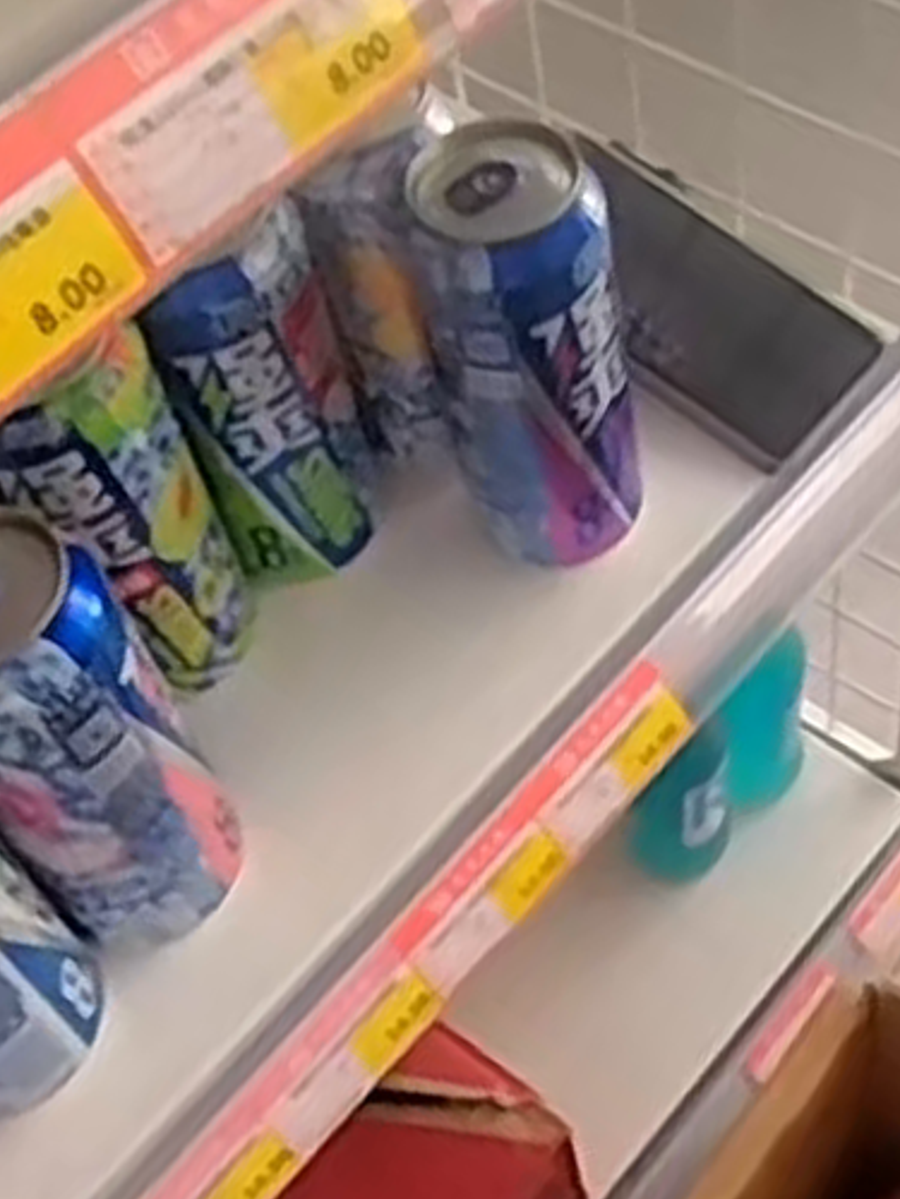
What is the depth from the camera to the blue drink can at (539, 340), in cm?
58.2
